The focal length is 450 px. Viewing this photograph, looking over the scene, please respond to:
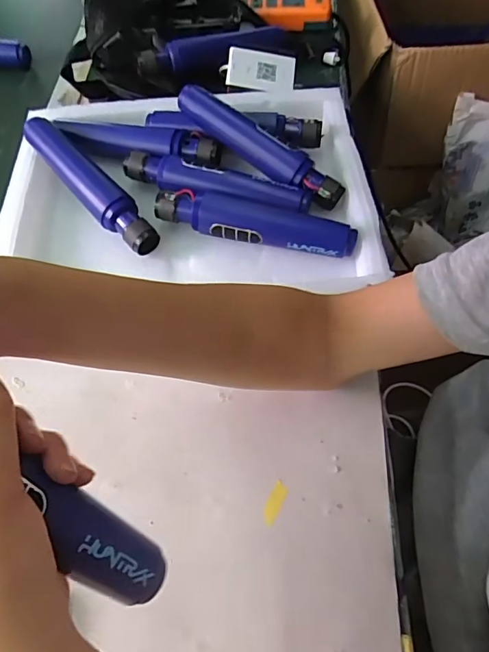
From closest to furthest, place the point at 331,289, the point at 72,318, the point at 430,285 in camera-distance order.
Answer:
1. the point at 72,318
2. the point at 430,285
3. the point at 331,289

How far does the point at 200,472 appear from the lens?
14.02 inches

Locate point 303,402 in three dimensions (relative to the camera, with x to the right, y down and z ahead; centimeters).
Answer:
(4.8, 6.3, 37.5)

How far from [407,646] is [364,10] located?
1004mm

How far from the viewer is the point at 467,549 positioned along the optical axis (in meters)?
0.384

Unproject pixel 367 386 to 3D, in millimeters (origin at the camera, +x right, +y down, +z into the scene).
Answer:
(101, 50, 373)

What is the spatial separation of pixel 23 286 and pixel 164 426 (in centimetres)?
18.5

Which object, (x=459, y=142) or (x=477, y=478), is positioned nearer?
(x=477, y=478)

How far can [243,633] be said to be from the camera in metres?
0.301

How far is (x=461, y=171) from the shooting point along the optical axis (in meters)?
0.713

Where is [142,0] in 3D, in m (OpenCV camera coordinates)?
(-0.130, -0.417, 0.582)

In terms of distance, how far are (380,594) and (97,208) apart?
396 millimetres

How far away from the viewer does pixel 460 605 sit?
37.1 cm

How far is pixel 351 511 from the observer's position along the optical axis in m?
0.337

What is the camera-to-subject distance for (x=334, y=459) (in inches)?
14.01

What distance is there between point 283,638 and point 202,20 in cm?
69.5

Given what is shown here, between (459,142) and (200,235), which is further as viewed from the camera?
(459,142)

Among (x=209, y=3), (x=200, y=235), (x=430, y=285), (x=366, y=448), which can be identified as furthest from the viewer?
(x=209, y=3)

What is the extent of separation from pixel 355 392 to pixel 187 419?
140 millimetres

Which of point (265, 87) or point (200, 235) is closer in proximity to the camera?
point (200, 235)

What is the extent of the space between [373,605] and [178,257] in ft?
1.067

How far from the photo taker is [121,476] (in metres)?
0.355

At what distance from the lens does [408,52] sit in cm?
63.0
